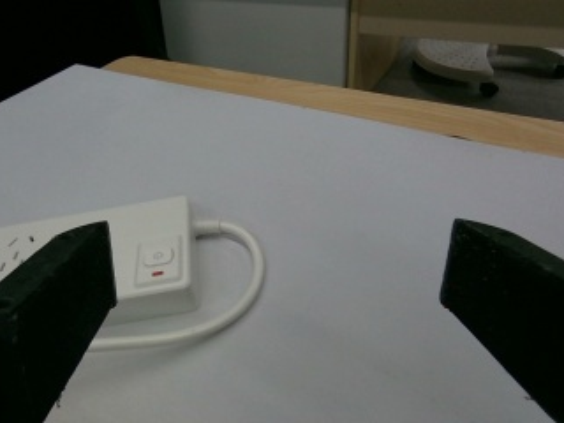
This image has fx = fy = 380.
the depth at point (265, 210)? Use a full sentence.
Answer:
Point (265, 210) has a depth from the camera of 29.8 centimetres.
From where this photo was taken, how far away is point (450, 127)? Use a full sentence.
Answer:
The distance from the camera to point (450, 127) is 39.6 centimetres.
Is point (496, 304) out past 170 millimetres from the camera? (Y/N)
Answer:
N
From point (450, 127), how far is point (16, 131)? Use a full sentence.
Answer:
The Euclidean distance from point (450, 127) to point (16, 131) measures 48.1 centimetres.
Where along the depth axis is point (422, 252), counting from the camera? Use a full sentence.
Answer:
Measured from the camera, point (422, 252) is 25.9 centimetres away.
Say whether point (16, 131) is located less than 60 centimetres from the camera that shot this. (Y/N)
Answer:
Y
